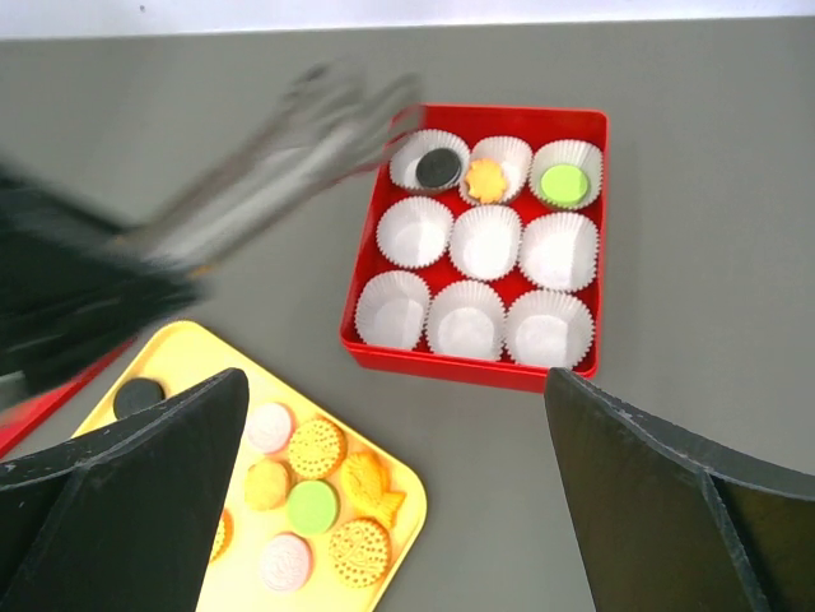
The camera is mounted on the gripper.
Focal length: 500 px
If the black cookie at column 140, row 394 and the round orange cookie at column 318, row 440 were packed into a tray keeping their left-to-right order from the photo, which end would the black cookie at column 140, row 394 go in, right or left? Answer: Left.
If the round orange cookie at column 318, row 440 and the black cookie at column 140, row 394 got mixed up and traded places, where would the round orange cookie at column 318, row 440 sit relative to the black cookie at column 140, row 394 afterward, left or right? Answer: Left.
